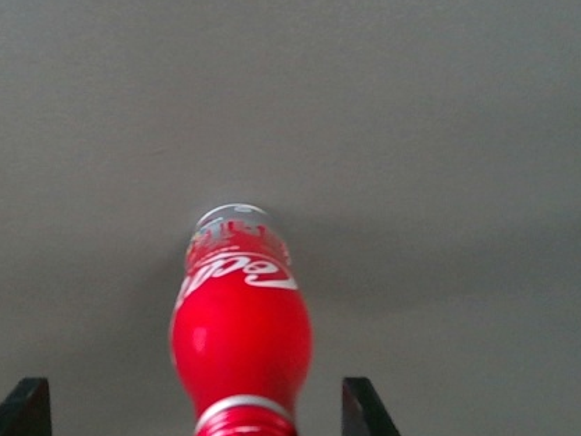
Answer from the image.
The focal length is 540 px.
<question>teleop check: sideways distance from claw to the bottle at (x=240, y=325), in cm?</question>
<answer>Close to 1.5 centimetres right.</answer>
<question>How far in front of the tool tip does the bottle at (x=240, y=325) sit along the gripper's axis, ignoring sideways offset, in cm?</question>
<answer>Close to 0.6 centimetres.</answer>
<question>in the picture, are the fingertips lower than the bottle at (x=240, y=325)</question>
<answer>Yes.</answer>
